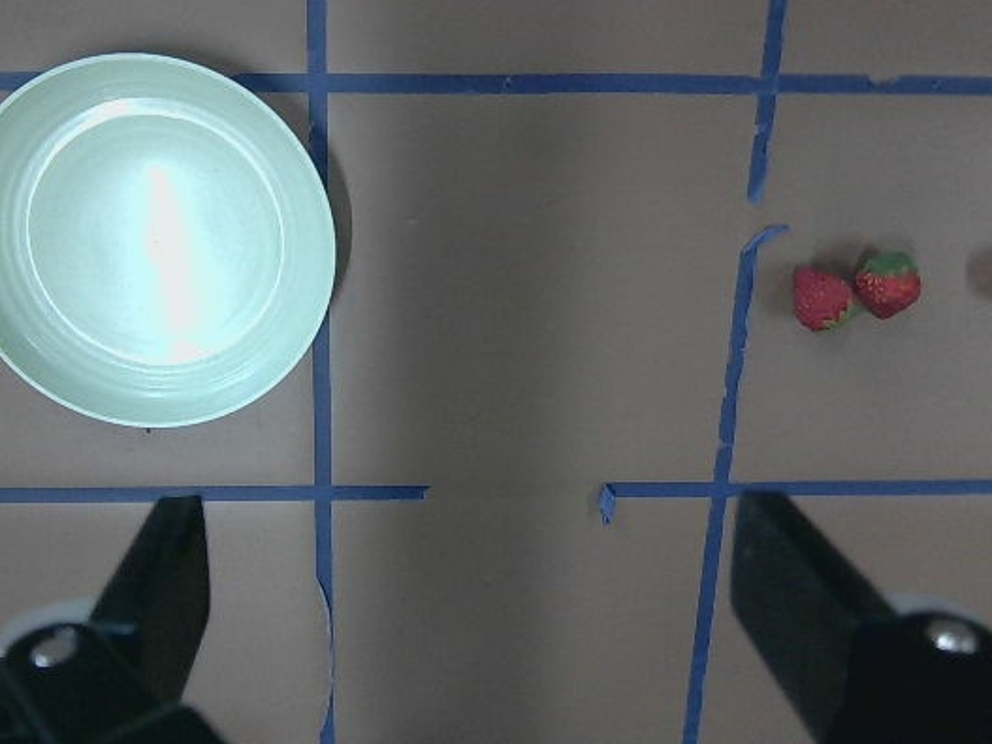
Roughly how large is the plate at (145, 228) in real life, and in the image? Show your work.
Actual span: about 19.7 cm
Opposite edges: (4, 102), (280, 378)
Apparent span = sqrt((280 - 4)^2 + (378 - 102)^2) = 390 px
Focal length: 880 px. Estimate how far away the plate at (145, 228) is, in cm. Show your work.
Depth = focal length * actual span / apparent span = 880 * 19.7 / 390 = 44.5 cm
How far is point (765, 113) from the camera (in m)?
0.471
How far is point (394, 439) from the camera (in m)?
0.516
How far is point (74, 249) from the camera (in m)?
0.474
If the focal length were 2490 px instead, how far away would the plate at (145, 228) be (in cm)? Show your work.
Depth = focal length * actual span / apparent span = 2490 * 19.7 / 390 = 125.8 cm
